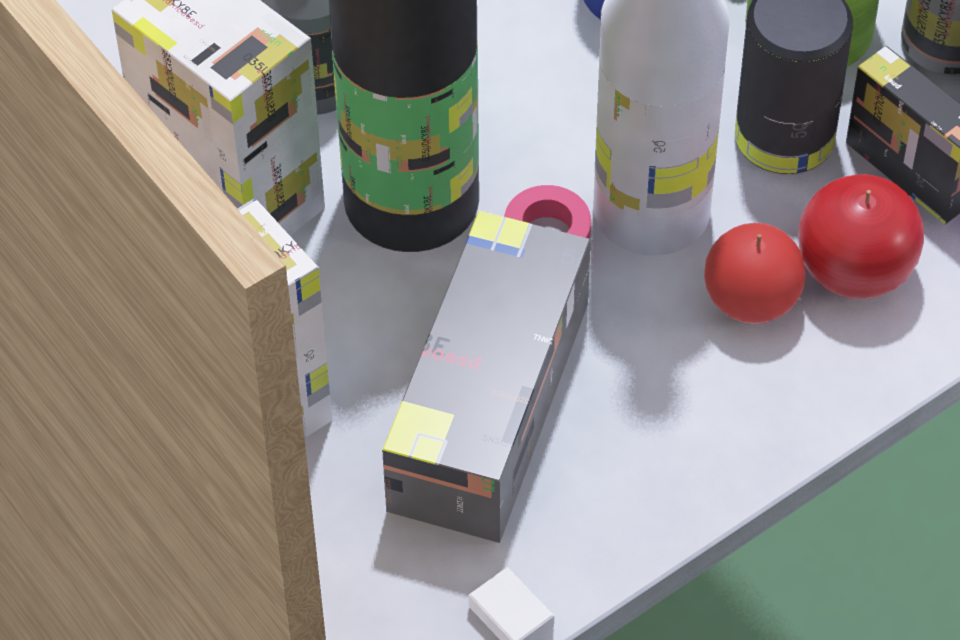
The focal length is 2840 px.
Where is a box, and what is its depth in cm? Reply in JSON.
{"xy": [487, 377], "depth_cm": 167.0}
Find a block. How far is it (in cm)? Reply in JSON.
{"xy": [510, 608], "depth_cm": 164.5}
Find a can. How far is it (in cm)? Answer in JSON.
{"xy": [792, 82], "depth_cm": 176.4}
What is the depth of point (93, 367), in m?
1.458
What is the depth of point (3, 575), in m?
2.032
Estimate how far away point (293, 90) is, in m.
1.714
